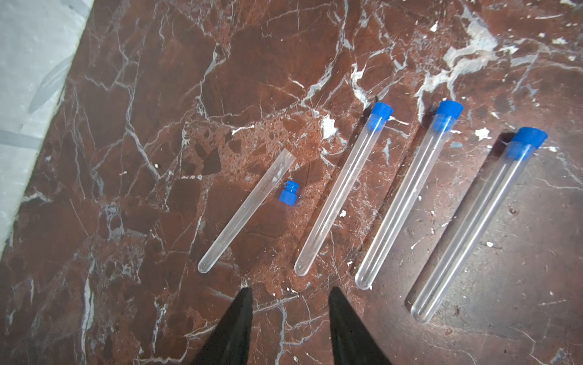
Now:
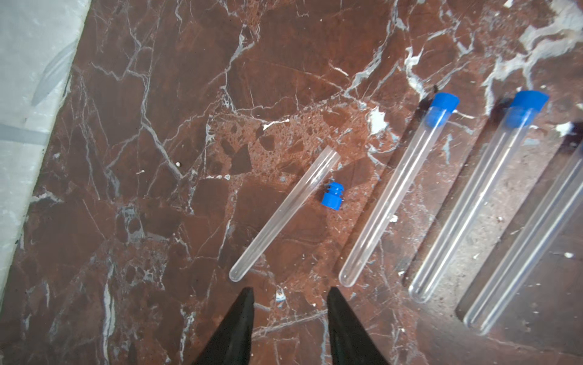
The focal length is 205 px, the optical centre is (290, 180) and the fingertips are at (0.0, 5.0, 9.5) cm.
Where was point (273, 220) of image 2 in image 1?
[237, 216]
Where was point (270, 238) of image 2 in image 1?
[234, 233]
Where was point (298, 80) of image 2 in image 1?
[262, 91]
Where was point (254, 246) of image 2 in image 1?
[220, 240]
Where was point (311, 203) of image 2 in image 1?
[272, 200]
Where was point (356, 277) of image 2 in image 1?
[309, 267]
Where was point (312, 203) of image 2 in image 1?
[273, 200]
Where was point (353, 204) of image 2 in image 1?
[308, 200]
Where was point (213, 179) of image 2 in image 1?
[187, 179]
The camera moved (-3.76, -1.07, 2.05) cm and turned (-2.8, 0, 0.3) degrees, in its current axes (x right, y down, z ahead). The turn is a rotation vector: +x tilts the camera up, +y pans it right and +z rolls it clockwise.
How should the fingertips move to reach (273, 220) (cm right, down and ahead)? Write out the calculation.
Same point in image 1: (237, 216)
Lens distortion: small
With the camera's turn undone = (237, 216) rotated by (2.8, 0, -0.3) degrees = (238, 206)
Shift in x = 238 - 273 = -35 px
Pixels from centre = 238 - 290 = -52 px
Depth = (focal length * move right - pixels from centre * move ahead) / shift = (205 * (-3.76) - (-52) * 2.05) / (-35) = (-770.8 - (-106.6)) / (-35) = -664.2 / (-35) = 19.0 cm
Right of the camera ≈ -1.6 cm
Down from the camera ≈ 3.5 cm
From the fingertips = (right, down, depth) - fingertips = (-1.6, 3.5, 19.0) - (0.0, 5.0, 9.5) = (-1.6, -1.5, 9.5) cm
Between the fingers? no
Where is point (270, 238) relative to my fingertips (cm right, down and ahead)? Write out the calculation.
Same point in image 1: (234, 233)
Lens distortion: small
With the camera's turn undone = (234, 233) rotated by (2.8, 0, -0.3) degrees = (235, 223)
Shift in x = 235 - 270 = -35 px
Pixels from centre = 235 - 290 = -55 px
Depth = (focal length * move right - pixels from centre * move ahead) / shift = (205 * (-3.76) - (-55) * 2.05) / (-35) = (-770.8 - (-112.75)) / (-35) = -658.05 / (-35) = 18.8 cm
Right of the camera ≈ -1.9 cm
Down from the camera ≈ 5.0 cm
From the fingertips = (right, down, depth) - fingertips = (-1.9, 5.0, 18.8) - (0.0, 5.0, 9.5) = (-1.9, 0.0, 9.3) cm
Between the fingers? no
